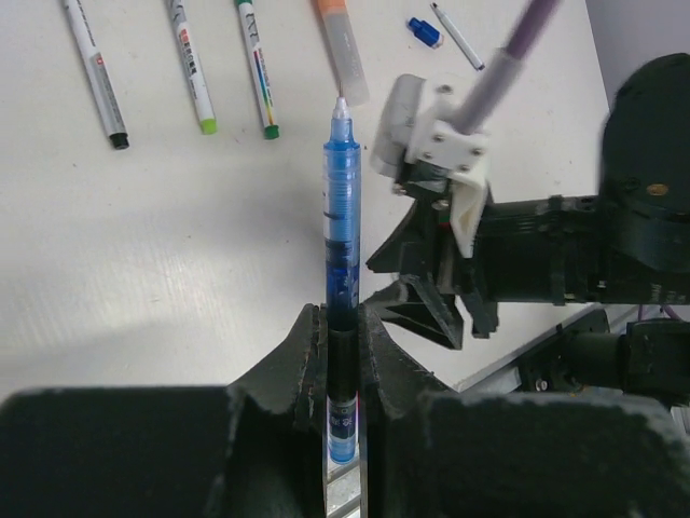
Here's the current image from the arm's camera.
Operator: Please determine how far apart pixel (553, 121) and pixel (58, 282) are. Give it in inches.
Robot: 22.5 inches
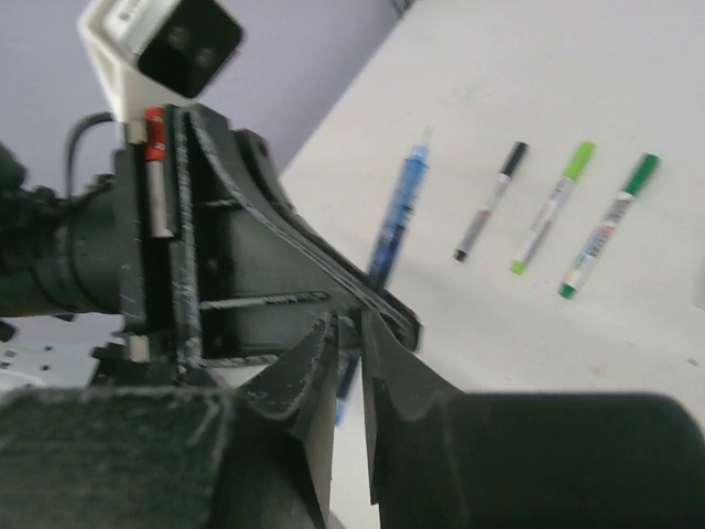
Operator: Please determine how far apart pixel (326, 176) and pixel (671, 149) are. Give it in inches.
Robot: 16.3 inches
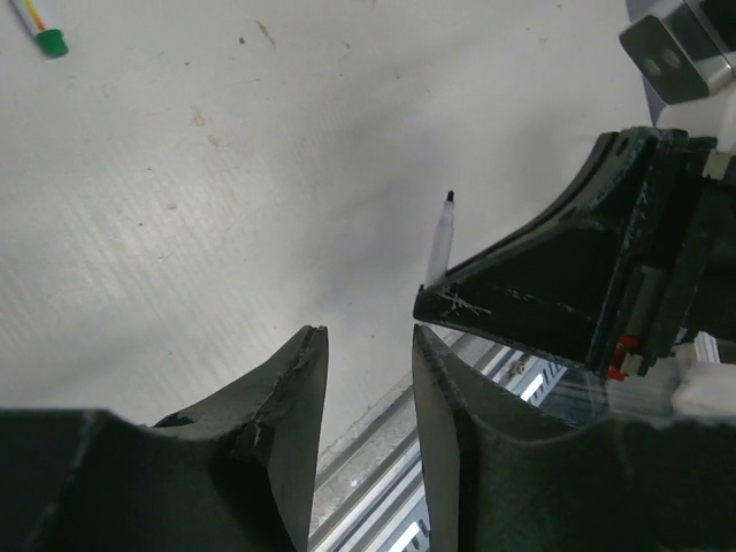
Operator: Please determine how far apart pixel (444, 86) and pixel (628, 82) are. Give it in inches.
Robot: 12.8 inches
